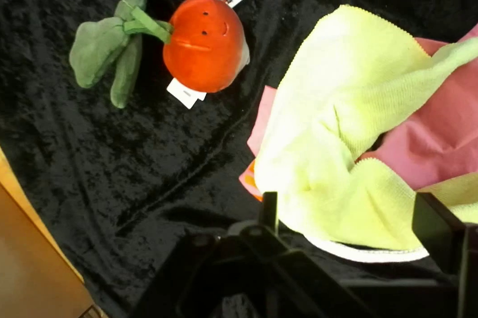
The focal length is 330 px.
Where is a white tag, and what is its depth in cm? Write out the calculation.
Pixel: (178, 93)
Edges: (167, 87), (196, 100)
Span in pixels = √((196 - 167)² + (100 - 87)²) = 32 px
Physical span ≈ 3.6 cm
Depth = focal length × physical span / span in pixels = 330 × 3.6 / 32 = 37.1 cm
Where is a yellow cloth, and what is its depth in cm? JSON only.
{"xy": [364, 76], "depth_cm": 26.6}
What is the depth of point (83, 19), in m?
0.362
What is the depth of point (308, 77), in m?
0.278
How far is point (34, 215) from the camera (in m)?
0.470
